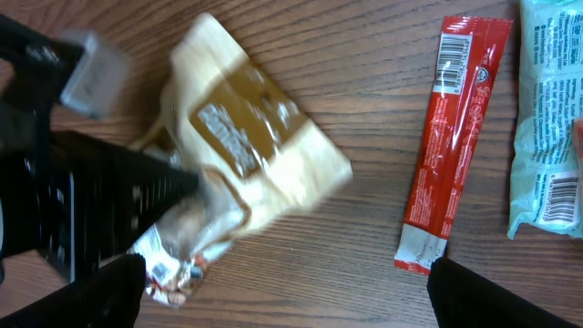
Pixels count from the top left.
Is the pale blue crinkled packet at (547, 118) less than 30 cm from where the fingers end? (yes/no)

yes

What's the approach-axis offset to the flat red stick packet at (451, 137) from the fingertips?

Roughly 9.0 cm ahead of the tips.

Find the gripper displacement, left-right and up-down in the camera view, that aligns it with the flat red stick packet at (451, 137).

Move 9.3 cm to the right and 1.4 cm up.

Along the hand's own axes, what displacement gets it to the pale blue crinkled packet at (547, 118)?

In the end effector's own frame, reaching the pale blue crinkled packet at (547, 118) takes a move of 12.4 cm to the right, 3.2 cm up and 6.6 cm forward.

